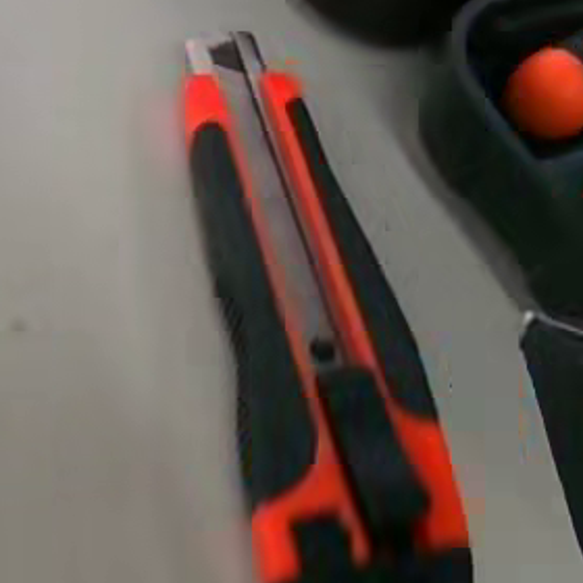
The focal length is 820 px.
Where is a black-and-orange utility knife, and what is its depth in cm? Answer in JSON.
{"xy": [359, 527], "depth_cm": 14.2}
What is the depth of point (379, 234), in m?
0.189
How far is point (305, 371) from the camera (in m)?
0.157
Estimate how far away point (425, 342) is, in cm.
17.5
